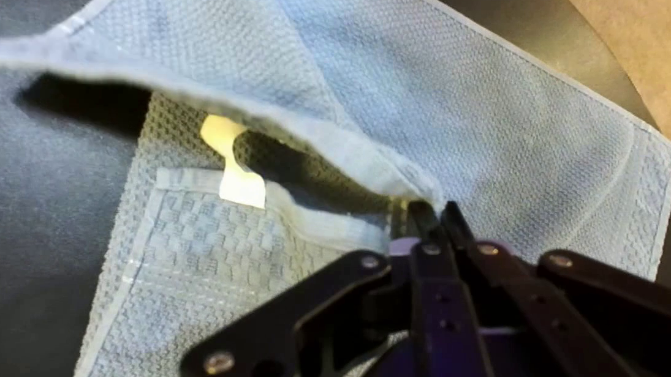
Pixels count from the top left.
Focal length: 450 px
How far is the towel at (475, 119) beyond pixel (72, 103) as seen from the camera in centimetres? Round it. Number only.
10
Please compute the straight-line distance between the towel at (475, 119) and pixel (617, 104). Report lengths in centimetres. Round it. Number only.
17
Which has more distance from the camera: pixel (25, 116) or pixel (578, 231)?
pixel (578, 231)
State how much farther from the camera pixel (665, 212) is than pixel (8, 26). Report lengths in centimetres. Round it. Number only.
18
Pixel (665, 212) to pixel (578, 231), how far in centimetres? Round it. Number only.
12
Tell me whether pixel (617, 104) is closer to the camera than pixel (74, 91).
No.
